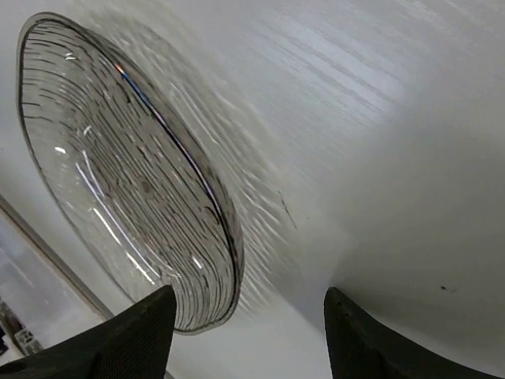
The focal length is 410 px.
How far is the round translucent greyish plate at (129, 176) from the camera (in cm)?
19.7
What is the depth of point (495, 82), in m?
0.080
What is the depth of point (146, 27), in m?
0.137
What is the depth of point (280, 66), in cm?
11.1
